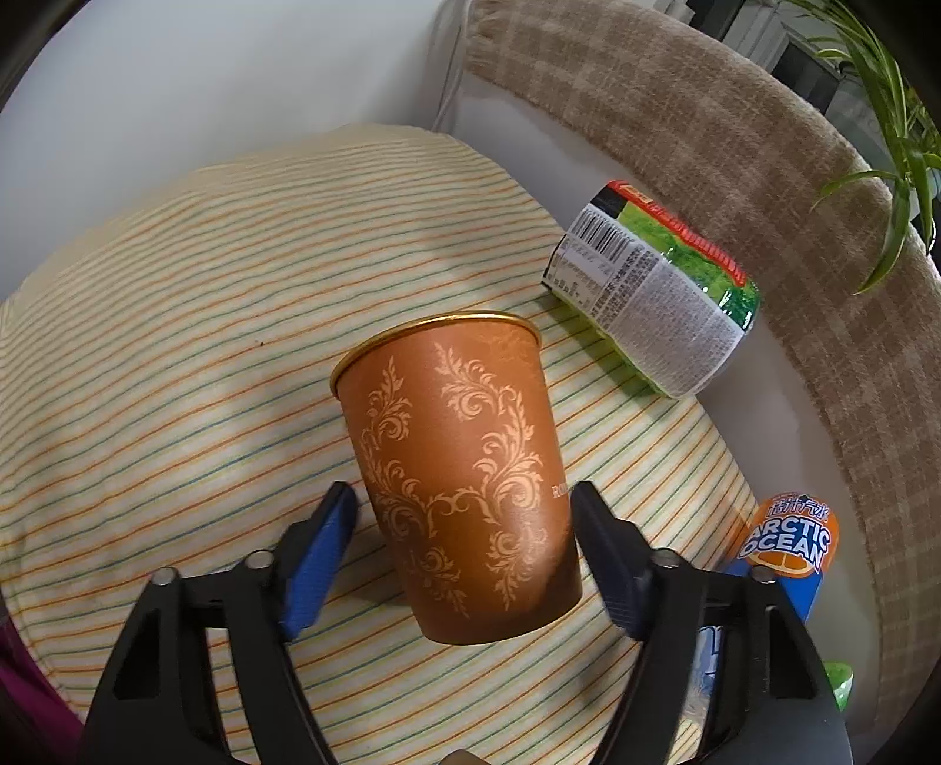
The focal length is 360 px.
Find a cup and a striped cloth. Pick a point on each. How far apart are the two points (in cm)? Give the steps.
Cup: pixel (442, 399), depth ≈ 8.7 cm
Striped cloth: pixel (171, 421), depth ≈ 12.1 cm
Gap in the image plane ≈ 12.4 cm
Depth gap = 12.1 − 8.7 = 3.4 cm
Distance = √(gap in the image plane² + depth gap²) = √(12.4² + 3.4²) = 12.9 cm
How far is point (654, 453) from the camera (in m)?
0.17
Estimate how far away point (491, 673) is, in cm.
11.0
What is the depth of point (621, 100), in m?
0.18
